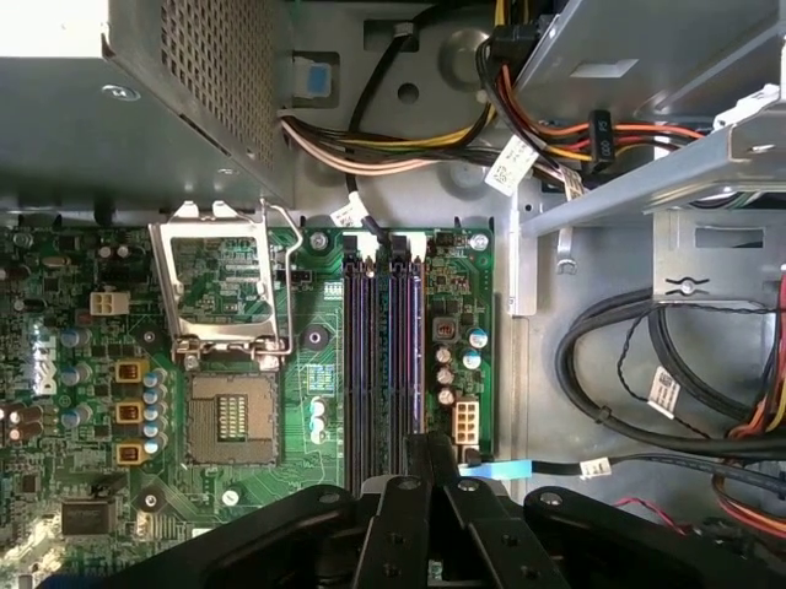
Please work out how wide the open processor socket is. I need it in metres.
0.040m
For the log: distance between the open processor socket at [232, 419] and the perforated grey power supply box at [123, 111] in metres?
0.154m
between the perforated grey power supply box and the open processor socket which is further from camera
The open processor socket
